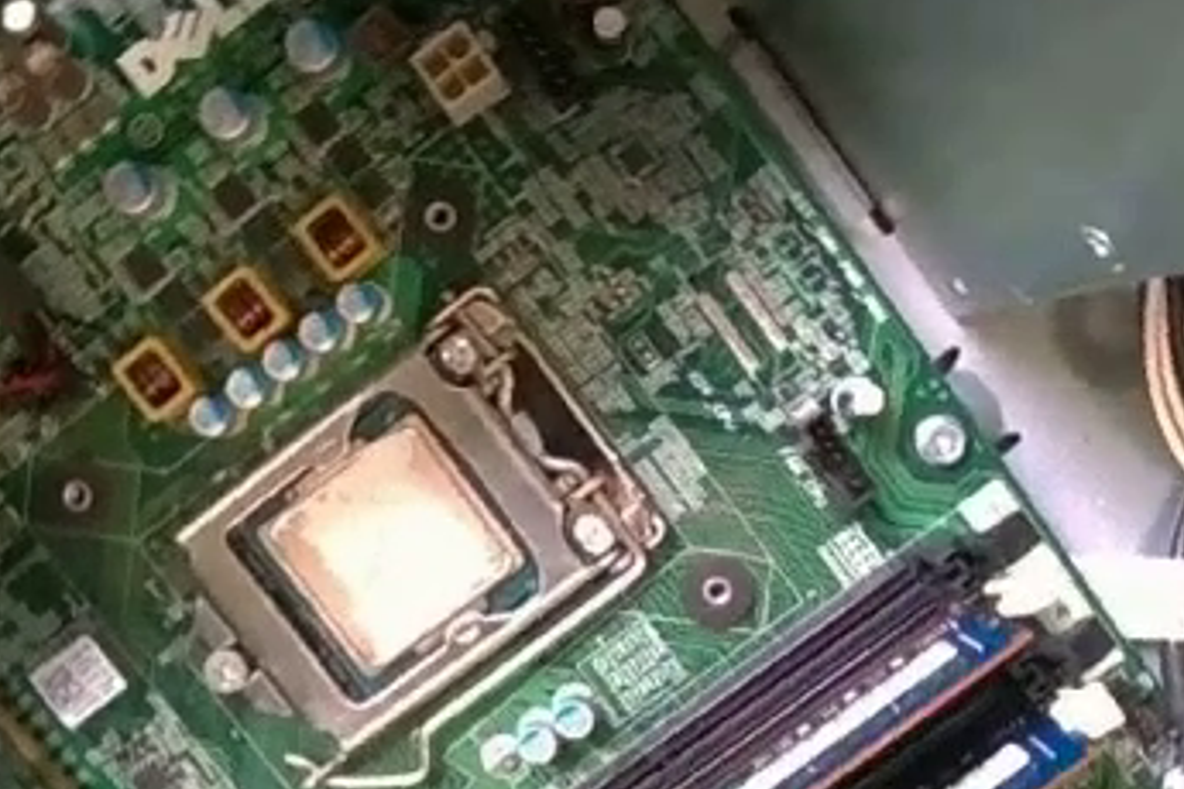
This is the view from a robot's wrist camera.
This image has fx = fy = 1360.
Q1. right or left: where does the processor socket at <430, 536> have to go to get to the green motherboard at <149, 509>?
A1. left

Q2. Is the processor socket wider than a width of 200mm? Return a boolean.
A2. false

